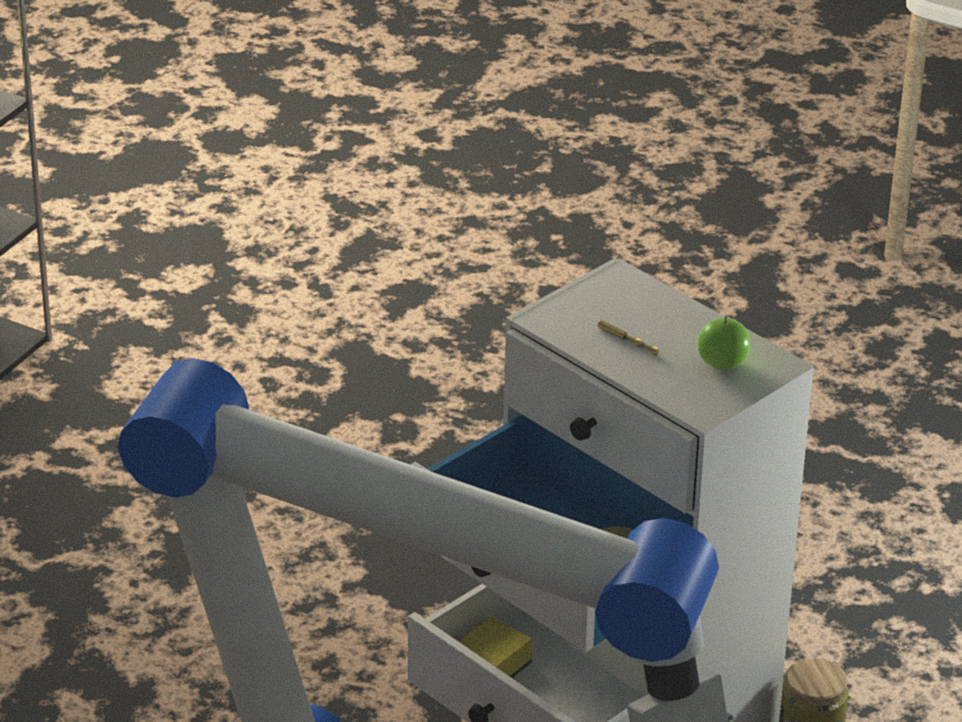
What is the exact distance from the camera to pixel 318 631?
390.1cm

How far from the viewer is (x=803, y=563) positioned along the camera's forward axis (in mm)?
4032

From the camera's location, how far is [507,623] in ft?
12.231

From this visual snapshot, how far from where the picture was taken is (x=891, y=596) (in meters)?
3.978

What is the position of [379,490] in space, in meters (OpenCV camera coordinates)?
(-0.107, 0.136, 3.123)

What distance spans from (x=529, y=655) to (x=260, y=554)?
0.521 metres

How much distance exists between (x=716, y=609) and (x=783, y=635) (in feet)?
0.590

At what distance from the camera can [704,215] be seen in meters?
4.749

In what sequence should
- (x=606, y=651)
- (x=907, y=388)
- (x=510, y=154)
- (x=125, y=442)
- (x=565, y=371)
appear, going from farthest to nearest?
1. (x=510, y=154)
2. (x=907, y=388)
3. (x=606, y=651)
4. (x=565, y=371)
5. (x=125, y=442)

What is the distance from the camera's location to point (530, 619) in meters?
3.734

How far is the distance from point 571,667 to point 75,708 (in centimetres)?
64.0

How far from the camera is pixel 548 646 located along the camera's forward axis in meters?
3.694

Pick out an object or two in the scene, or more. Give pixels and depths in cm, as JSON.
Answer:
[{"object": "jar", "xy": [814, 692], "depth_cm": 361.0}]

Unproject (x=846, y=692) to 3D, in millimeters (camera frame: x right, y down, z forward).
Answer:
(449, 406, 3638)

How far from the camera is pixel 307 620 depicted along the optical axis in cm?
391.8

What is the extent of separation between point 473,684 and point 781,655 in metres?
0.397

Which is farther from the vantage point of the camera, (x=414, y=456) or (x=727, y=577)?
(x=414, y=456)
